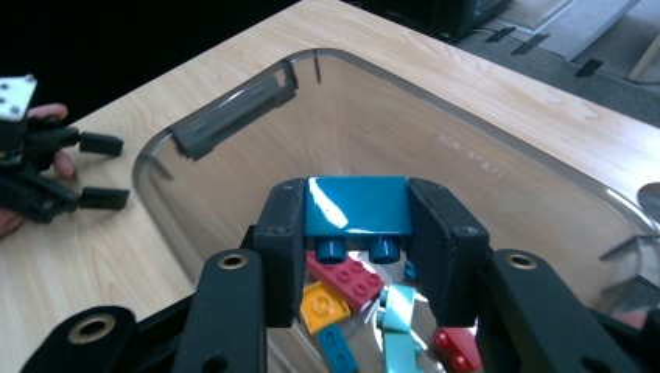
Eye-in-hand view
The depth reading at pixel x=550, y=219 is 17.7 centimetres.
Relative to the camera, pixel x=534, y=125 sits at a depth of 34.6 centimetres.
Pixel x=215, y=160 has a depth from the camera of 24.2 centimetres.
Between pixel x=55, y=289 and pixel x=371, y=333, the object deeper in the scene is pixel x=55, y=289.
